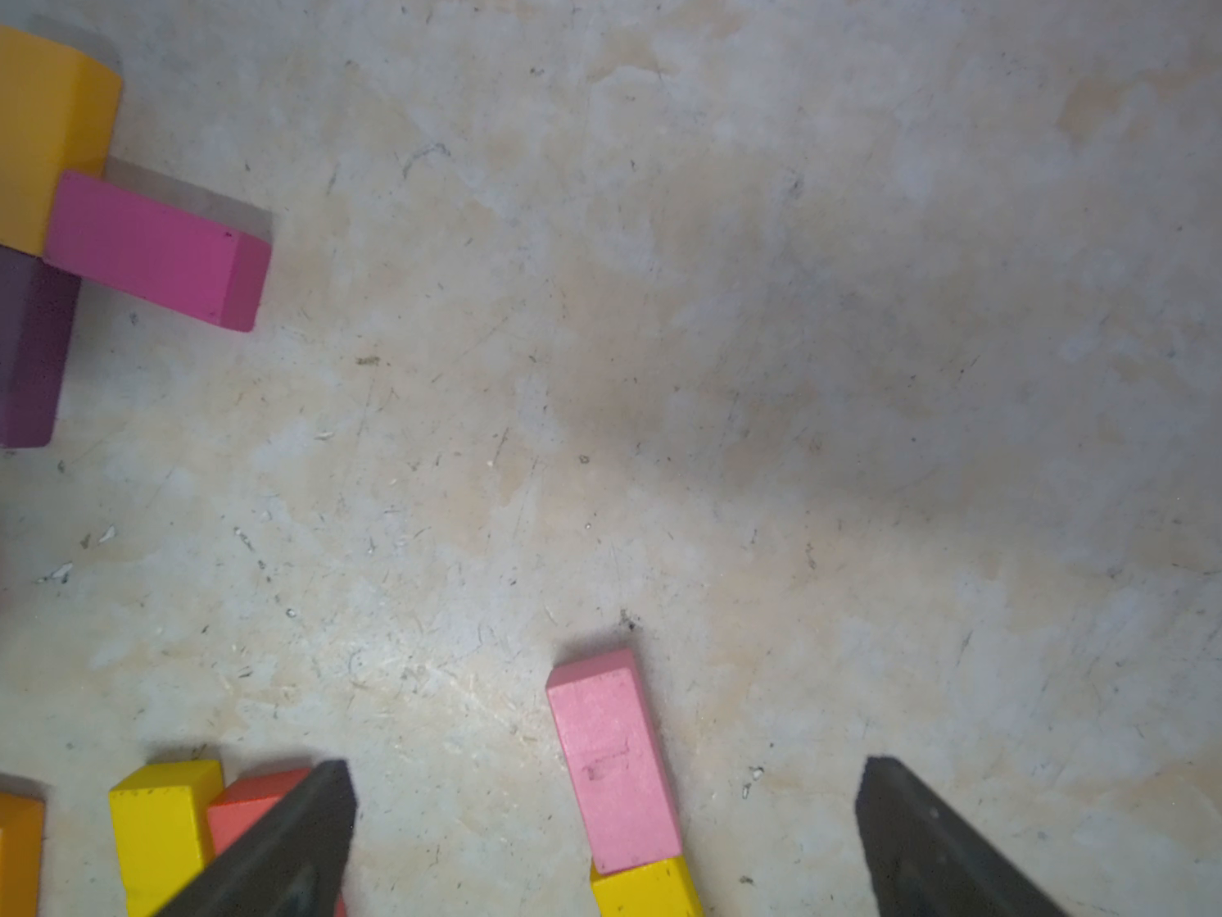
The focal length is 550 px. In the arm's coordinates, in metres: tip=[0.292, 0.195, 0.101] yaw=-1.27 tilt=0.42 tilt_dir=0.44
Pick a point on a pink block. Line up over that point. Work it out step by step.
Pink block: at (121, 238)
Where the gripper would land: (631, 598)
Error right in the picture ≈ -0.153 m
Error up in the picture ≈ 0.105 m
Picture right, in the arm's axes = (cos(yaw), sin(yaw)) = (cos(-1.27), sin(-1.27)) = (0.296, -0.955)
Picture up, in the arm's axes = (-sin(yaw), cos(yaw)) = (0.955, 0.296)
Move = error right · picture right + error up · picture up = -0.153 · (0.296, -0.955) + 0.105 · (0.955, 0.296) = (0.055, 0.177) m
Goal = tip + move = (0.292, 0.195) + (0.055, 0.177) = (0.347, 0.372) m
Distance to move = √(0.055² + 0.177²) = 0.185 m
Already lined up (within 0.02 m)? 0.185 ≥ 0.02, so no
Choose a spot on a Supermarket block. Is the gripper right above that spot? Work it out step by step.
Supermarket block: at (50, 95)
Where the gripper would land: (631, 598)
Error right in the picture ≈ -0.170 m
Error up in the picture ≈ 0.143 m
Picture right, in the arm's axes = (cos(yaw), sin(yaw)) = (cos(-1.27), sin(-1.27)) = (0.296, -0.955)
Picture up, in the arm's axes = (-sin(yaw), cos(yaw)) = (0.955, 0.296)
Move = error right · picture right + error up · picture up = -0.170 · (0.296, -0.955) + 0.143 · (0.955, 0.296) = (0.086, 0.205) m
Goal = tip + move = (0.292, 0.195) + (0.086, 0.205) = (0.378, 0.400) m
Distance to move = √(0.086² + 0.205²) = 0.222 m
Lined up (within 0.02 m)? 0.222 ≥ 0.02, so no
